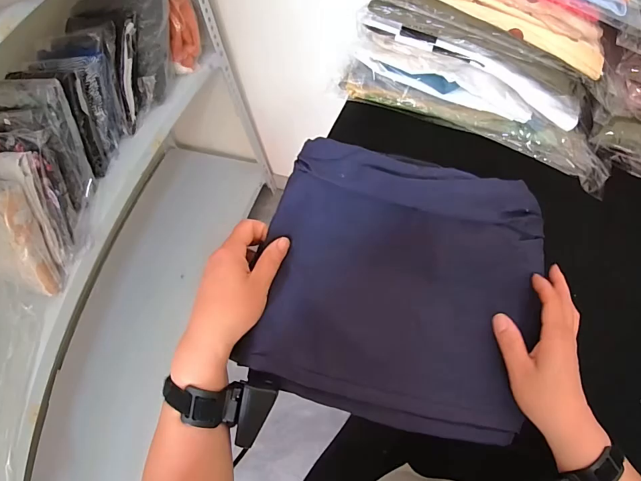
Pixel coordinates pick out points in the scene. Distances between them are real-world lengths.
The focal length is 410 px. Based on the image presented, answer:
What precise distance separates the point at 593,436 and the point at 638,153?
0.369 m

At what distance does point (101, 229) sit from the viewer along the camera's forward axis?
0.665 m

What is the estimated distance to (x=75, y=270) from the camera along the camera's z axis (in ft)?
2.040

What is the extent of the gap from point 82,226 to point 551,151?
72.1 centimetres

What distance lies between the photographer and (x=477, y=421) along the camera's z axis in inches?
12.79

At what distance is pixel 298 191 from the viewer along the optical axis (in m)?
0.397

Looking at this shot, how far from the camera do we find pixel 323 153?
0.387 meters

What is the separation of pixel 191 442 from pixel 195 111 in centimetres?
100.7

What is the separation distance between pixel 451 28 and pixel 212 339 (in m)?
0.403

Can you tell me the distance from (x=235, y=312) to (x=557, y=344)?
283 mm

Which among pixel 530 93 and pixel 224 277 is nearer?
pixel 224 277

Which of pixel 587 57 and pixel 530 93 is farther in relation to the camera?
pixel 530 93

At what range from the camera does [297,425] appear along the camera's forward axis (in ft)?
3.363

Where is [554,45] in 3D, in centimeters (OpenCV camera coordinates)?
(23.8, -21.3, 35.1)

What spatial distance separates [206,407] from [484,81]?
455 millimetres

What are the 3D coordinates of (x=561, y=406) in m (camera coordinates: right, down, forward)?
(0.201, 0.143, 0.287)

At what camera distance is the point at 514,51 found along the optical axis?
0.391 meters

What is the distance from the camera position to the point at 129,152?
29.13 inches

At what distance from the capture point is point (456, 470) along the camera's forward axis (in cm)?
45.5

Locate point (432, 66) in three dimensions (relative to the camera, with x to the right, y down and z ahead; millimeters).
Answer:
(126, -209, 448)
